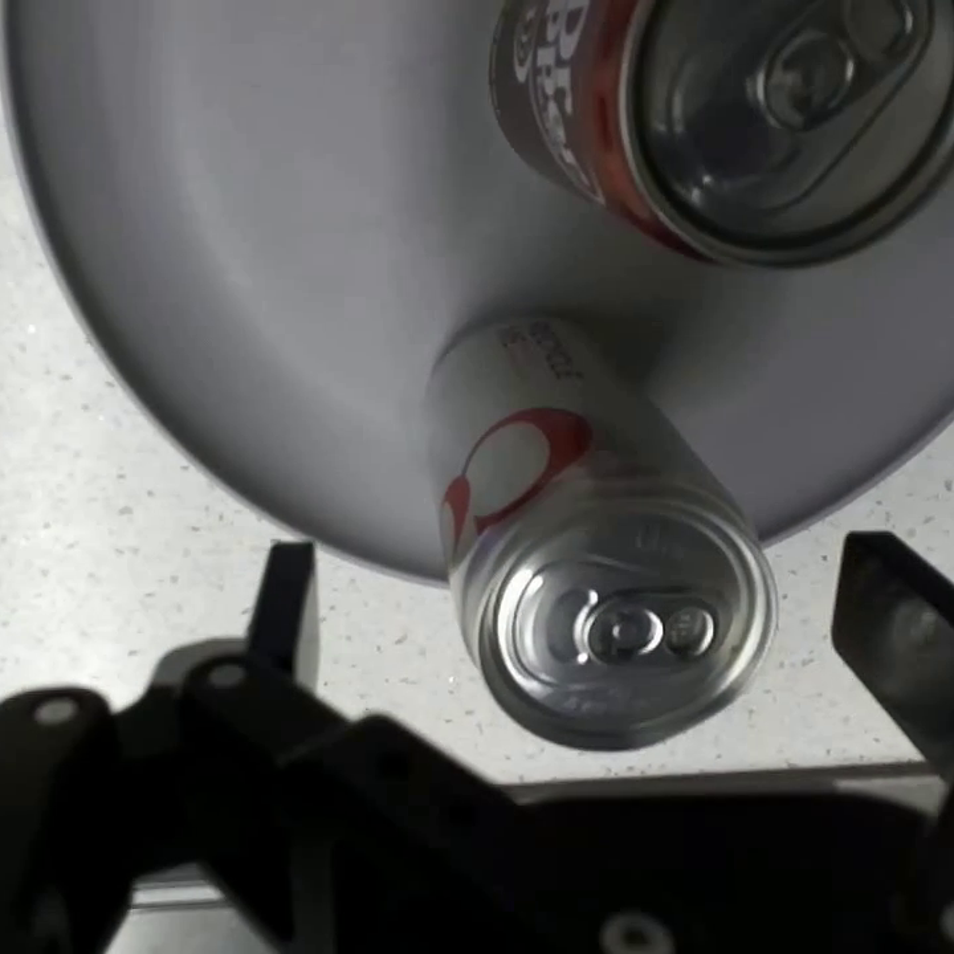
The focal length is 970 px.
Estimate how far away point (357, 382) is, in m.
0.258
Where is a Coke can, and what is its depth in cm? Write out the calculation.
Position in the image: (614, 587)
Opposite edges: (452, 590), (705, 469)
Apparent span = √((705 - 452)² + (590 - 469)²) = 280 px
Actual span ≈ 5.0 cm
Depth = focal length × actual span / apparent span = 970 × 5.0 / 280 = 17.3 cm
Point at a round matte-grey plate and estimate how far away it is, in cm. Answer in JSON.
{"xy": [296, 210], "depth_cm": 23.9}
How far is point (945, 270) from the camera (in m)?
0.254
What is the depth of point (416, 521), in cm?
27.0
